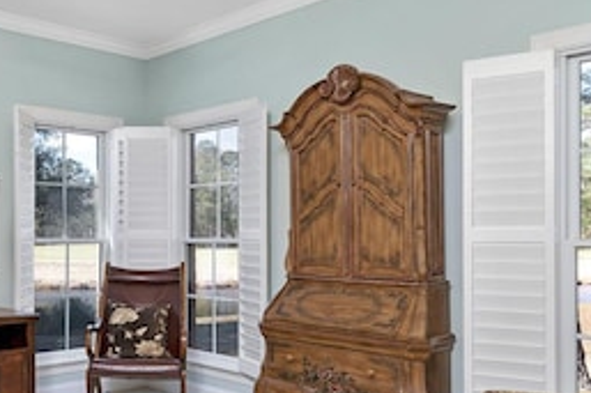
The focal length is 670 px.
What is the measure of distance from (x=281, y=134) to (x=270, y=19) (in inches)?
35.7

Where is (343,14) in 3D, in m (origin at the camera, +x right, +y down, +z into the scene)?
(0.25, -1.08, 4.19)

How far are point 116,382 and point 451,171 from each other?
2.84m

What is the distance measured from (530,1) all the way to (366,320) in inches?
67.8

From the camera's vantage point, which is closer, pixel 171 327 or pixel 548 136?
pixel 548 136

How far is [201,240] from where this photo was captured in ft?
16.1

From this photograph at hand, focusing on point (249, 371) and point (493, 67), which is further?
point (249, 371)

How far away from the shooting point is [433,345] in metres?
3.38

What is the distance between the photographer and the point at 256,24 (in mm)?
4614

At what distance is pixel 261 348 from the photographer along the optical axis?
14.3 feet

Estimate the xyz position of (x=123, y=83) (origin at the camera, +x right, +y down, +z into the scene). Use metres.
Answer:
(-1.38, -0.89, 5.17)

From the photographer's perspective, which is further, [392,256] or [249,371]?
[249,371]

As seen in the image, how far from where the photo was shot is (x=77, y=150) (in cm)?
487

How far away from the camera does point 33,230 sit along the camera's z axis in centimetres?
439

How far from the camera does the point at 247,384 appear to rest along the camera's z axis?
4559 mm

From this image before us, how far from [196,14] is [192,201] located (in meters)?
1.36

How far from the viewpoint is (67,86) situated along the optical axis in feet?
15.6

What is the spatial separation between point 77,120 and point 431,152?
2.54 metres

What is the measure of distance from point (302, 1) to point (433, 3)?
86cm

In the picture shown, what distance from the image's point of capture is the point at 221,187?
16.0ft

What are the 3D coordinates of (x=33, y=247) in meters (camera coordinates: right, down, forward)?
(-1.83, 0.35, 4.38)
